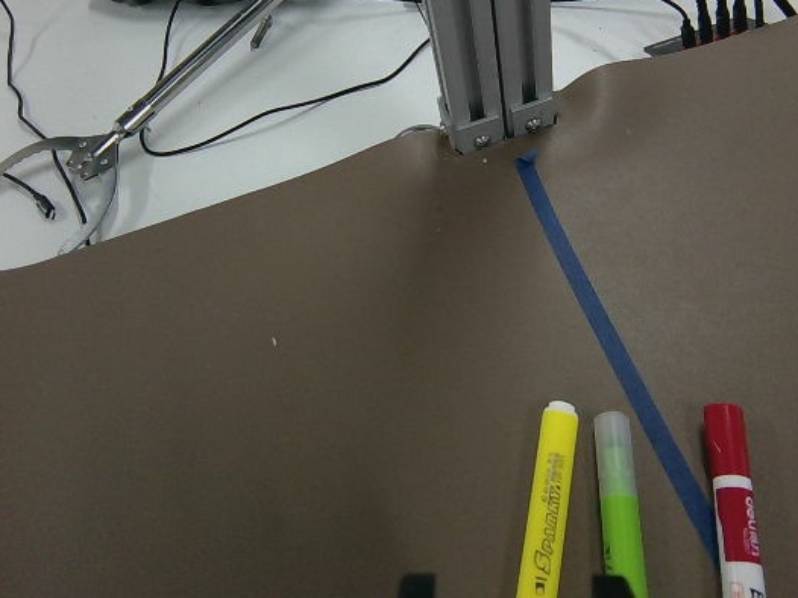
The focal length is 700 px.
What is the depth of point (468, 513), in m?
0.303
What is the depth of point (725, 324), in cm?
33.8
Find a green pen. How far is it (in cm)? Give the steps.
Position in the image: (612, 427)
Edges: (601, 507), (638, 503)
Size in the image = √((638 − 601)² + (507 − 503)²) = 37 px
Physical size ≈ 1.5 cm
Distance = focal length × physical size ÷ size in the image = 700 × 1.5 ÷ 37 = 28.4 cm
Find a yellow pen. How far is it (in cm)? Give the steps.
Position in the image: (540, 560)
Edges: (530, 498), (568, 503)
Size in the image = √((568 − 530)² + (503 − 498)²) = 38 px
Physical size ≈ 1.6 cm
Distance = focal length × physical size ÷ size in the image = 700 × 1.6 ÷ 38 = 29.5 cm
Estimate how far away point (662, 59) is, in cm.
45.0
